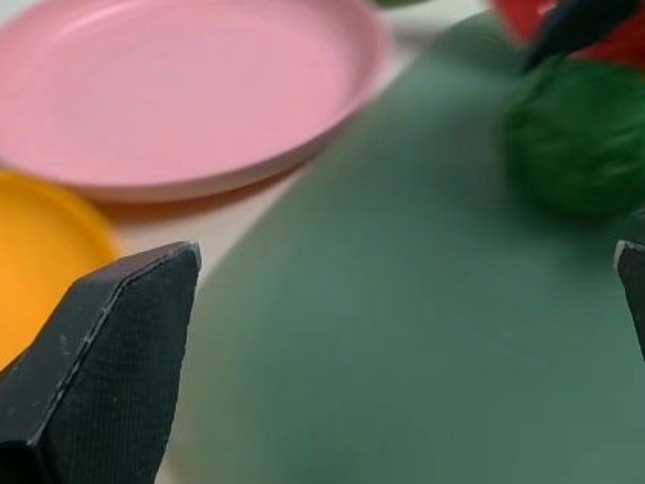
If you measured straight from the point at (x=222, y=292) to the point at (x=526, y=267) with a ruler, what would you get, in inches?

4.1 inches

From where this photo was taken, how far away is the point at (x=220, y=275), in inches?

8.4 inches

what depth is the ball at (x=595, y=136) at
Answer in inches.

7.2 inches

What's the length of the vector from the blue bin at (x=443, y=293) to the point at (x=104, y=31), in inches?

no blue bin in this image

